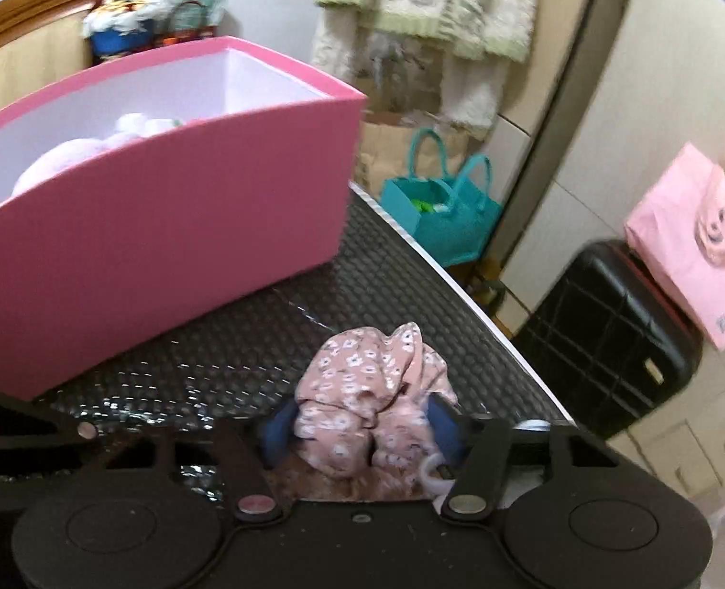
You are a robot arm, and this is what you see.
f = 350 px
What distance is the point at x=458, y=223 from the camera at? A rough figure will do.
870 millimetres
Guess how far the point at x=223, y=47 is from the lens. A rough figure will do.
241 millimetres
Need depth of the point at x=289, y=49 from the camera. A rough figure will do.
1132 millimetres
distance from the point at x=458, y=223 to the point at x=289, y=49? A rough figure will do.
981 millimetres
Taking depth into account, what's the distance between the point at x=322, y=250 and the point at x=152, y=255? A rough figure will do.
105 millimetres
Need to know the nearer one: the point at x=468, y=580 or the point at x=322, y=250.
The point at x=468, y=580
